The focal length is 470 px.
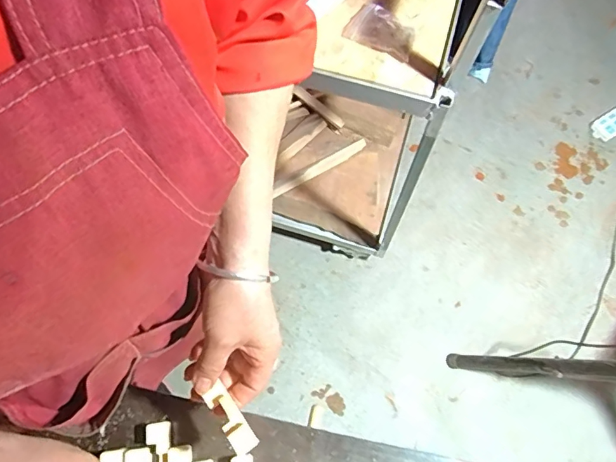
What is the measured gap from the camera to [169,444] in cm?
47.5

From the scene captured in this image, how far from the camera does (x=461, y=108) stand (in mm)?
1512

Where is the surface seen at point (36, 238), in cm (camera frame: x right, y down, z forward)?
(-10.4, 0.3, 18.4)

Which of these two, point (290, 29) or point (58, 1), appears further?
point (290, 29)

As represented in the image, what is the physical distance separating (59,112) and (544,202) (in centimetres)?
148.2

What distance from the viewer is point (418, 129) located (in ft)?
4.751

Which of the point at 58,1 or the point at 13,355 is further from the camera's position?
the point at 13,355

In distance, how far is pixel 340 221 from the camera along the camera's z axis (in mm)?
1246

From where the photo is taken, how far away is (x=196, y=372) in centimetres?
40.9

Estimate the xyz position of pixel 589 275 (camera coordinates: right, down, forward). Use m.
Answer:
(0.819, 0.128, 1.347)

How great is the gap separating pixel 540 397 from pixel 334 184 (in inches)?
31.19

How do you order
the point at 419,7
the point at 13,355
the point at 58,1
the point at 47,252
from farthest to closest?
the point at 419,7 > the point at 13,355 > the point at 47,252 > the point at 58,1

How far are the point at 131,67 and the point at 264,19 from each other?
0.192m

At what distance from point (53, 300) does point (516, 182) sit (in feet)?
4.780

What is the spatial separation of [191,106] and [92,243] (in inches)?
2.83

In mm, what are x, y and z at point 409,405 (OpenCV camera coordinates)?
(265, 455, 1224)

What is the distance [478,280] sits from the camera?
1.344 metres

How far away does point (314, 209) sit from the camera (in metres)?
1.258

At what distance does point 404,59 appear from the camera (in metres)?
0.638

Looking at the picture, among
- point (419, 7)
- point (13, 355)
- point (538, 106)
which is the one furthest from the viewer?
point (538, 106)

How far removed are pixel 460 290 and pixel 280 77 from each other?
3.605ft

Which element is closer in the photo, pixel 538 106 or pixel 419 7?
pixel 419 7

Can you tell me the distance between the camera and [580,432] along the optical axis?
3.983 ft
